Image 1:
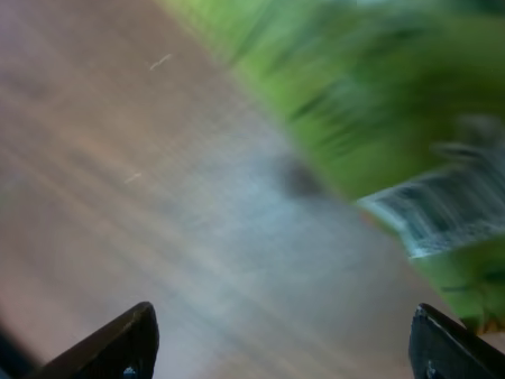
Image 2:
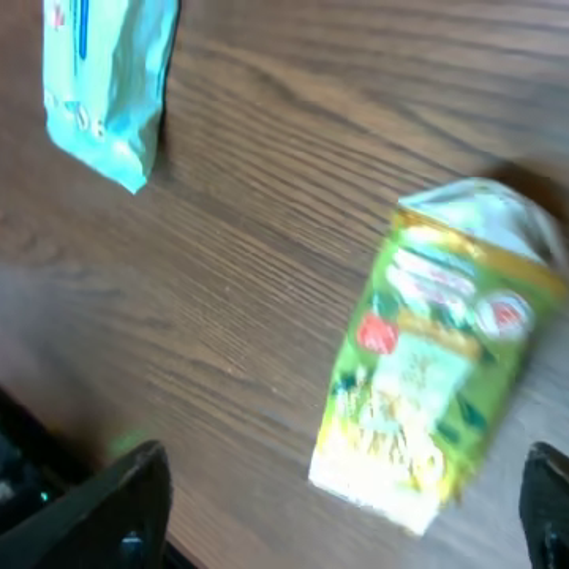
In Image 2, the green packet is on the right.
